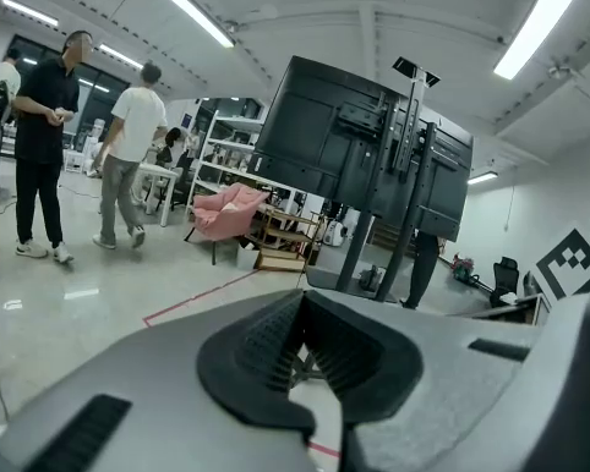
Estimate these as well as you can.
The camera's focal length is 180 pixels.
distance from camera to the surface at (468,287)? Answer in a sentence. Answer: In this image, the depth of the surface at (468,287) is roughly 290 centimeters.
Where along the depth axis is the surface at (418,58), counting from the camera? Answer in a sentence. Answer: The picture puts the surface at (418,58) at a depth of 123 centimeters.
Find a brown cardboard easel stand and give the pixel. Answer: I can't answer that: there isn't a brown cardboard easel stand in the photo.
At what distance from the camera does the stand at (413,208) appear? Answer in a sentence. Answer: By my estimate, the stand at (413,208) is 70 centimeters from the camera.
